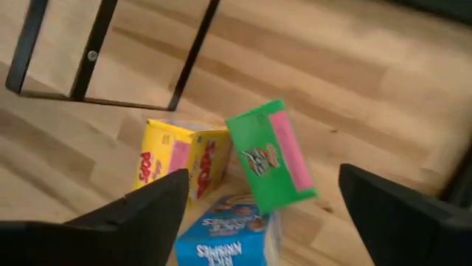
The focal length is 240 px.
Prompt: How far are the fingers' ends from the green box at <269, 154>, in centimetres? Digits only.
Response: 5.5

